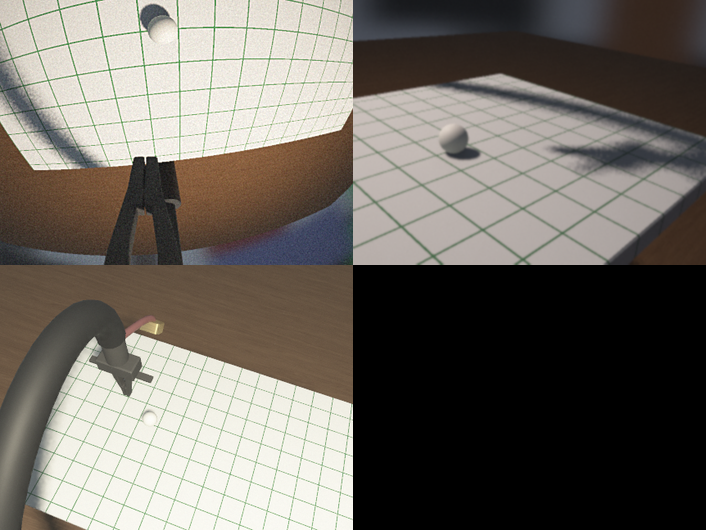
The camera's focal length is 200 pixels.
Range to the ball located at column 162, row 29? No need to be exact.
About 22 centimeters.
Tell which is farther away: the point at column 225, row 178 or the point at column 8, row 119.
I think the point at column 225, row 178.
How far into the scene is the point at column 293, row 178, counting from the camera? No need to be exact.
The depth is 218 centimeters.
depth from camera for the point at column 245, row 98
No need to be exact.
I'd say 37 centimeters.
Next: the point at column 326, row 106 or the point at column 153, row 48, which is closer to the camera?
Going with the point at column 153, row 48.
